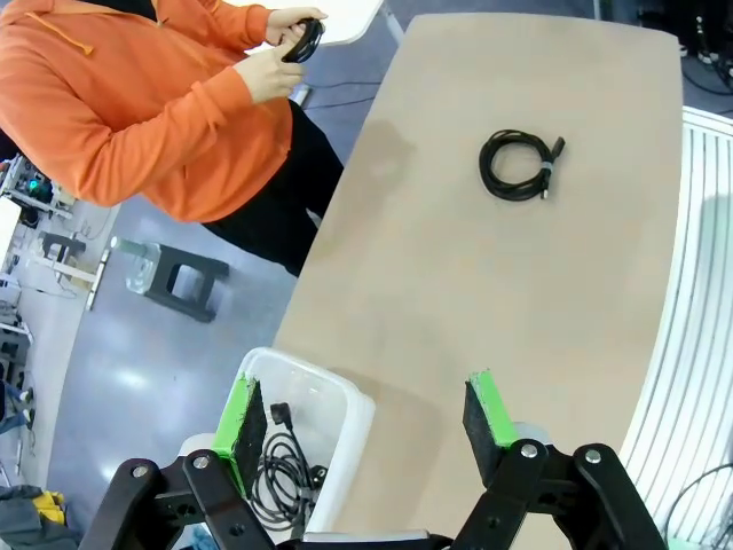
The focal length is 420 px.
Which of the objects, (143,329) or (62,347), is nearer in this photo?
(143,329)

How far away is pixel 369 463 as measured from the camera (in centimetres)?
60.3

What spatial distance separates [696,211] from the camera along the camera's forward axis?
584 mm

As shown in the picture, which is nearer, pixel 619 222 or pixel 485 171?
pixel 619 222

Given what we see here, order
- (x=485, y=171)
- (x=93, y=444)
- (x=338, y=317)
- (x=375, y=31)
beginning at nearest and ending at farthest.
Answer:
1. (x=485, y=171)
2. (x=338, y=317)
3. (x=375, y=31)
4. (x=93, y=444)

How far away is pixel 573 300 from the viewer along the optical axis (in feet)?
1.76

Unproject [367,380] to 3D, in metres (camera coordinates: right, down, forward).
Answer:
(0.003, 0.156, 0.645)

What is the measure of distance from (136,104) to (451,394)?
68.5 cm

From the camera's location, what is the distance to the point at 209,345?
2045mm

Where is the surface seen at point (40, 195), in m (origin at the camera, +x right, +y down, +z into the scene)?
(-3.725, -0.997, 3.658)

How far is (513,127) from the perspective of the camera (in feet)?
2.14

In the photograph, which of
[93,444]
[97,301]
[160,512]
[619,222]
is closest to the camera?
[160,512]

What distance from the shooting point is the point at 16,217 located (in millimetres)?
2077

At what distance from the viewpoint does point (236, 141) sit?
30.66 inches

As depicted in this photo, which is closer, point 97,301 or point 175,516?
point 175,516

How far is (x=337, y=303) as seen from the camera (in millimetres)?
710

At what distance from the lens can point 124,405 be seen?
2247 millimetres

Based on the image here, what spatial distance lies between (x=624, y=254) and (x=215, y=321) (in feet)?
6.38

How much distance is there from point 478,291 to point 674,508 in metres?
0.52

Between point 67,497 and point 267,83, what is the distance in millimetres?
3496

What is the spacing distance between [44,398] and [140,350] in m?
1.71

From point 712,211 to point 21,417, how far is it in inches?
189.25

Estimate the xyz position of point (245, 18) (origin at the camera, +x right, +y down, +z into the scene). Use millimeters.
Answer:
(-229, -505, 663)
